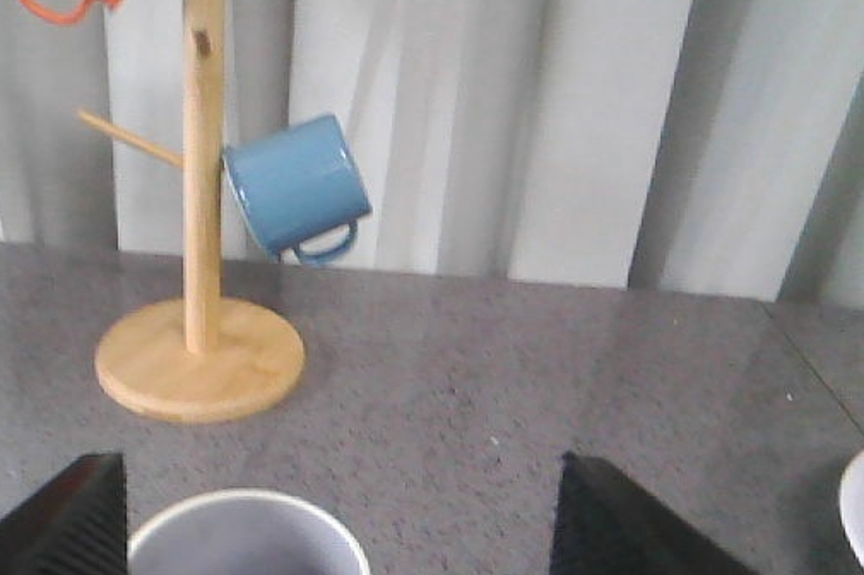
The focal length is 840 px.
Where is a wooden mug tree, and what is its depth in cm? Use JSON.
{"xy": [202, 356], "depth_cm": 53.2}
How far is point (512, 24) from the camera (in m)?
0.593
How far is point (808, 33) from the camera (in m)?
0.563
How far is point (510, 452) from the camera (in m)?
0.489
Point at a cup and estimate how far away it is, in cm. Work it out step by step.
Location: (298, 187)
Edges: (244, 217), (359, 177)
Span in the image = √((359 - 244)² + (217 - 177)²) = 122 px
Physical span ≈ 6.8 cm
Distance from the camera = focal length × physical span / span in the image = 840 × 6.8 / 122 = 46.8 cm
